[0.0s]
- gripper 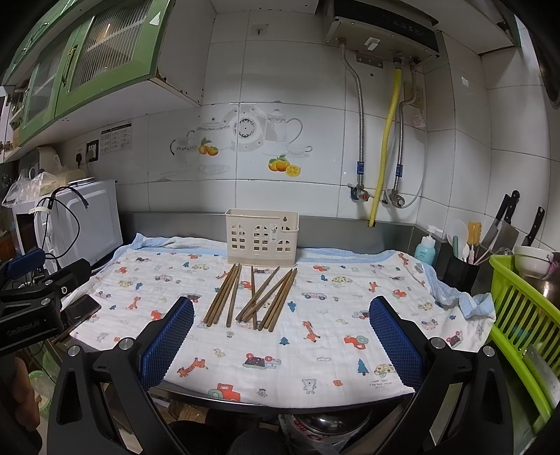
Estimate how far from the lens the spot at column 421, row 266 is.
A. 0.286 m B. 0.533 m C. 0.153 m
B. 0.533 m
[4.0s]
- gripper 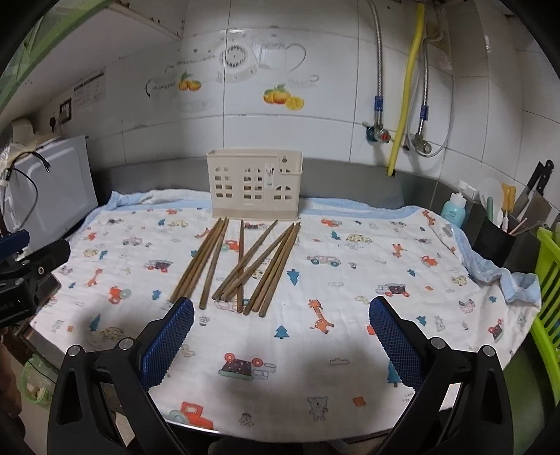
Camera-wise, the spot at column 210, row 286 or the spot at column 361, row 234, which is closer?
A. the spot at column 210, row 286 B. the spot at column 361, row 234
A. the spot at column 210, row 286
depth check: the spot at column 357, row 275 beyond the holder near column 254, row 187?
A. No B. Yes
A. No
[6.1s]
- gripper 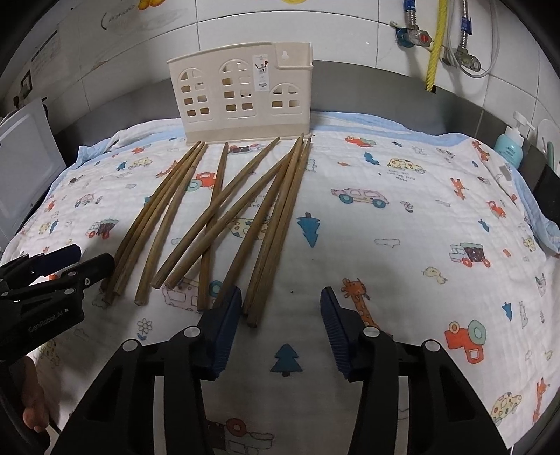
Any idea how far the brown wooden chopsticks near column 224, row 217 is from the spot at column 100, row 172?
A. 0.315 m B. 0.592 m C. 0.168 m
A. 0.315 m
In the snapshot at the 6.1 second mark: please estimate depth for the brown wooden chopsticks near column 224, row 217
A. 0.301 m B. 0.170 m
B. 0.170 m
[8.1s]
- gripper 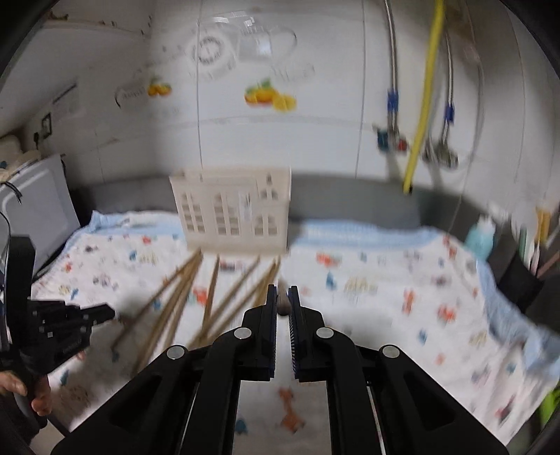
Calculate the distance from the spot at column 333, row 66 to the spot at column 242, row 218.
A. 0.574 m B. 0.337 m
B. 0.337 m
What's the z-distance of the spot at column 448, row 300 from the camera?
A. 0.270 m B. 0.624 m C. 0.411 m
A. 0.270 m
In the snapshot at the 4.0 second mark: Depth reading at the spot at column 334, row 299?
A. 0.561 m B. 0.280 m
B. 0.280 m
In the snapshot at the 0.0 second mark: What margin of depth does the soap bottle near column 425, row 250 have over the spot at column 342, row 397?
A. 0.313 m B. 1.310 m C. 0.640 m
A. 0.313 m
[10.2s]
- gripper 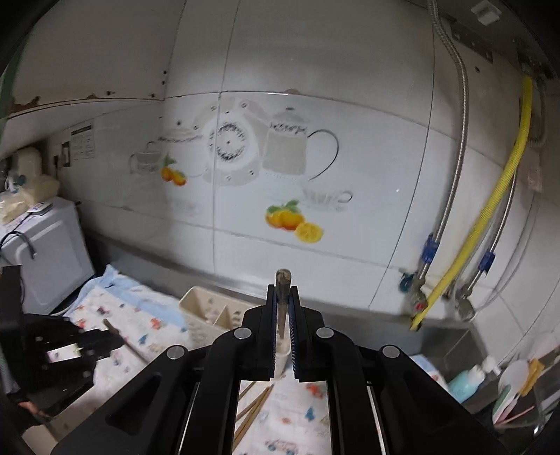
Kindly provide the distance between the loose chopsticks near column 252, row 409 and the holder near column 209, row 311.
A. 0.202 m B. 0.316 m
A. 0.202 m
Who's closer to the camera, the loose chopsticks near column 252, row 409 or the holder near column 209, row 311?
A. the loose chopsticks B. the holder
A. the loose chopsticks
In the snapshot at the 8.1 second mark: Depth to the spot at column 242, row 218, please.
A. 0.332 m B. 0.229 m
A. 0.332 m
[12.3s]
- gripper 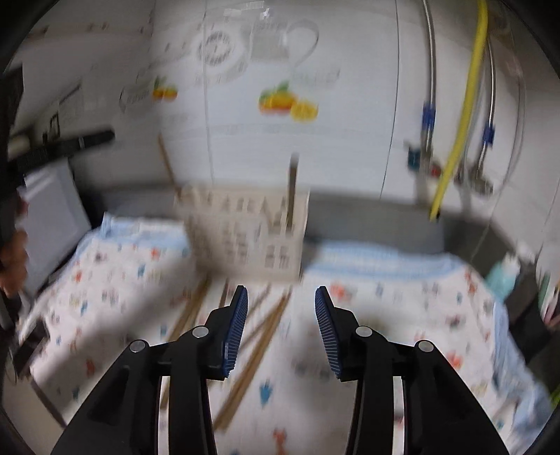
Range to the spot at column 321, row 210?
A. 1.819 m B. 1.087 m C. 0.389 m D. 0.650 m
C. 0.389 m
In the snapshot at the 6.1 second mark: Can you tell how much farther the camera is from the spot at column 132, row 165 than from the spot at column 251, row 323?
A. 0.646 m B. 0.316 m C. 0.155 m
C. 0.155 m
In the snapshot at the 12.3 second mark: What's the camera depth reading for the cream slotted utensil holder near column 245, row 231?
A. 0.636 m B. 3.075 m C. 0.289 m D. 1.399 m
C. 0.289 m
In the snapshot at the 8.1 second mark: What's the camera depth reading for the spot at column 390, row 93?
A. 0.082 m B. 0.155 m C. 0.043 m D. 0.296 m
D. 0.296 m
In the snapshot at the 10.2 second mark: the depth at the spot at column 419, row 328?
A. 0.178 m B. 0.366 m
B. 0.366 m
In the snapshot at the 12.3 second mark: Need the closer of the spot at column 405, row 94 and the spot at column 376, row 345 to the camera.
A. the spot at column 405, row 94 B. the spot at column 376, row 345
B. the spot at column 376, row 345
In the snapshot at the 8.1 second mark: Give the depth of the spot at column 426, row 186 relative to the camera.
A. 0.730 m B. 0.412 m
B. 0.412 m
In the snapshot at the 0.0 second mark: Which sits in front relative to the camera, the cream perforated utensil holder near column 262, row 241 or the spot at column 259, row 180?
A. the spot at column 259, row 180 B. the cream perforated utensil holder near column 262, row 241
B. the cream perforated utensil holder near column 262, row 241
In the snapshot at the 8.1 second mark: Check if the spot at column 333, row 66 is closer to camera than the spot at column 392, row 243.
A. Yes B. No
A. Yes
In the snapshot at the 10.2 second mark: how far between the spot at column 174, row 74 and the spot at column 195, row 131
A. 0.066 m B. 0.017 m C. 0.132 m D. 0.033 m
C. 0.132 m
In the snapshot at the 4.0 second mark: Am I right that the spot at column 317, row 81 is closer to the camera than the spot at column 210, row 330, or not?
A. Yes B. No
B. No
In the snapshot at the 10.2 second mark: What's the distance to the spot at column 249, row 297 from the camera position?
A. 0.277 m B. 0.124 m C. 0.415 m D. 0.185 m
C. 0.415 m
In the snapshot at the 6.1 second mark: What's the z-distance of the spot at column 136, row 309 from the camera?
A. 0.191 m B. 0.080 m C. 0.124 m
C. 0.124 m
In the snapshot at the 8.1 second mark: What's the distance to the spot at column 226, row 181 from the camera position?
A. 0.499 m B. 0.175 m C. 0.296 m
C. 0.296 m
